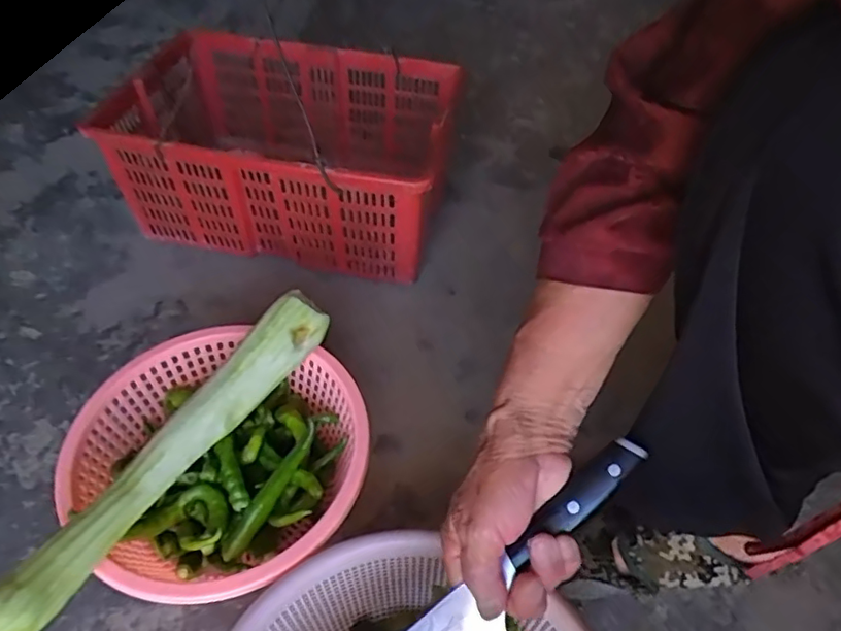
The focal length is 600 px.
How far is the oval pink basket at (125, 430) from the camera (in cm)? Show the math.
Endpoints: (56, 465), (368, 465)
True size ≈ 27.4 cm
Size in the image = 368 − 56 = 312 px
Distance = focal length × true size ÷ size in the image = 600 × 27.4 ÷ 312 = 52.7 cm
